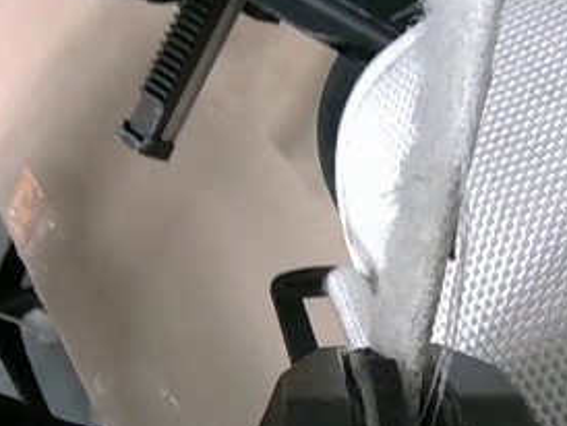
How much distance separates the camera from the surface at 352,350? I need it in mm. 81 mm.
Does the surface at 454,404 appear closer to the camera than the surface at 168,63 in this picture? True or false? True.
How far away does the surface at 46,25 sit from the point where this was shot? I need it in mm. 330 mm.
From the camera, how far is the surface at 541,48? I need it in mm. 134 mm.
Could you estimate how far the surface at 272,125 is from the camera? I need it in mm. 216 mm.
